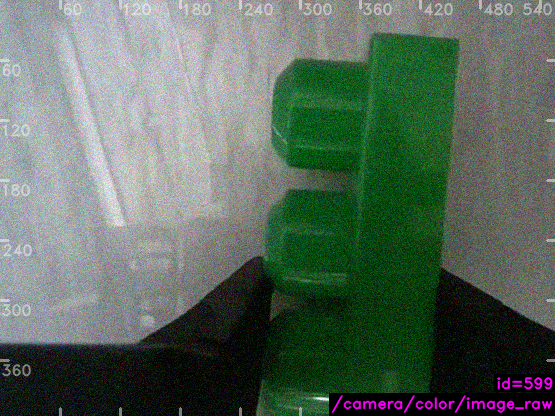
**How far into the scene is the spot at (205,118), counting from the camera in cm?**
11.6 cm

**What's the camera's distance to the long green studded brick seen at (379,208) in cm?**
8.1 cm

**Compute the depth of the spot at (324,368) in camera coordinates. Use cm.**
8.5 cm

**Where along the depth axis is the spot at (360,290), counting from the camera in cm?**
8.1 cm

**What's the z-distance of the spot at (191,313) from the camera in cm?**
7.2 cm

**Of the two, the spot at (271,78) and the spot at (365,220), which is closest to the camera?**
the spot at (365,220)

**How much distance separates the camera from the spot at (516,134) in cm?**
12.0 cm

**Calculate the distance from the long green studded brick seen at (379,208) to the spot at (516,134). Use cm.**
7.3 cm

